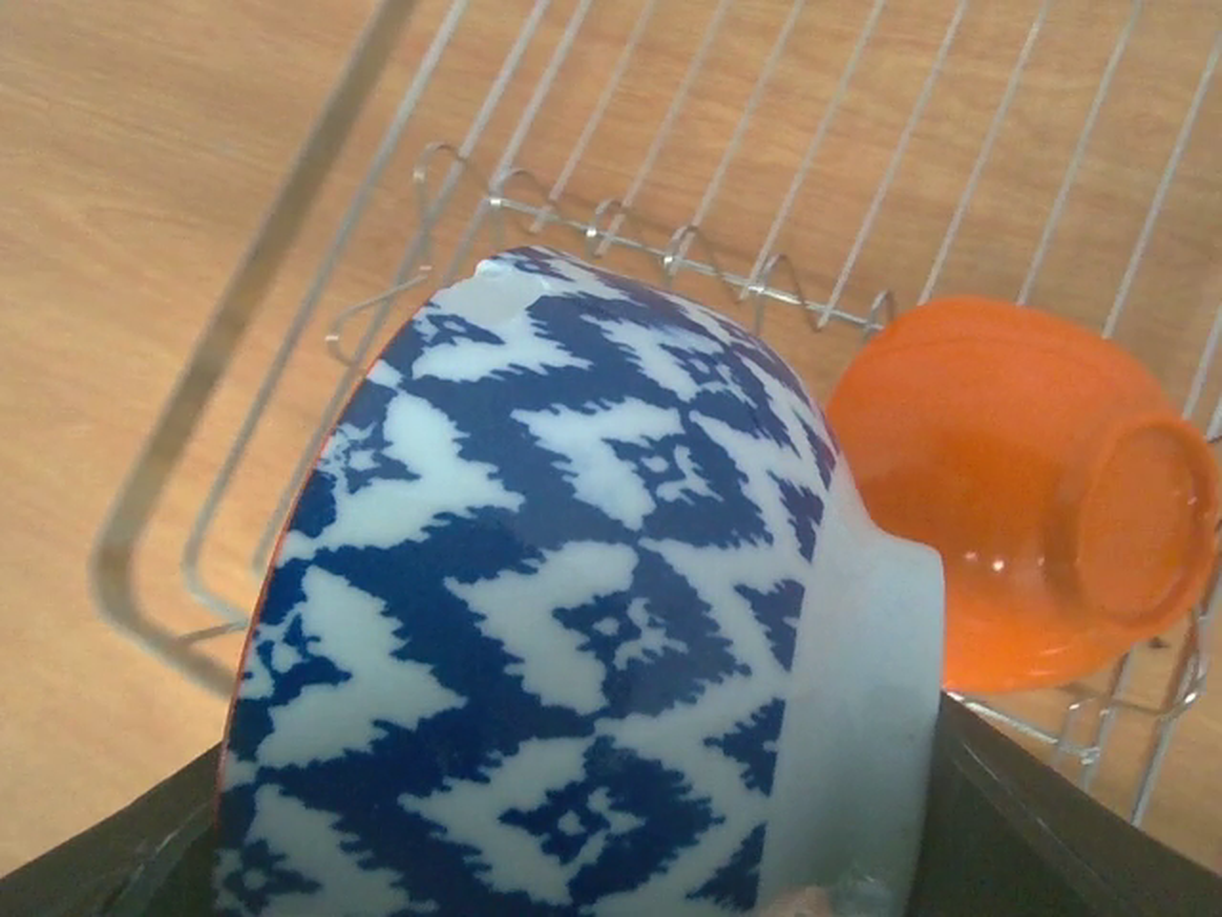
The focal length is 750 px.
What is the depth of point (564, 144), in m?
0.34
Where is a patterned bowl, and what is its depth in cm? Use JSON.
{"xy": [596, 648], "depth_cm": 6.1}
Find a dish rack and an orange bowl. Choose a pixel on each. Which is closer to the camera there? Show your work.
Dish rack: pixel (812, 167), depth ≈ 31.6 cm
Orange bowl: pixel (1012, 444), depth ≈ 17.4 cm
Compare the depths: 17.4 < 31.6
Closer to the camera: orange bowl
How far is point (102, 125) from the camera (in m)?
0.40
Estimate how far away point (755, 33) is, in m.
0.33
